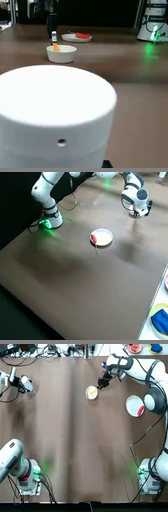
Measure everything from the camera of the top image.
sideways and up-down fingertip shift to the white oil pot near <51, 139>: right 0.3 inches; up 1.8 inches
